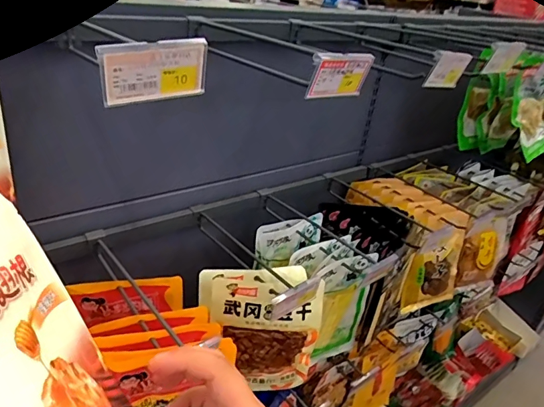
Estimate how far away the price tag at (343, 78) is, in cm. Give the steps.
Endpoints: (312, 58), (374, 58)
Real span: about 6.3 cm
Apparent span = 374 - 312 = 62 px
Focal length: about 430 px
Depth = focal length * real span / apparent span = 430 * 6.3 / 62 = 43.7 cm
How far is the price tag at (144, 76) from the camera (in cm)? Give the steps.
Endpoints: (100, 75), (206, 67)
Real span: about 7.9 cm
Apparent span = sqrt((206 - 100)^2 + (75 - 67)^2) = 106 px
Depth = focal length * real span / apparent span = 430 * 7.9 / 106 = 32.0 cm
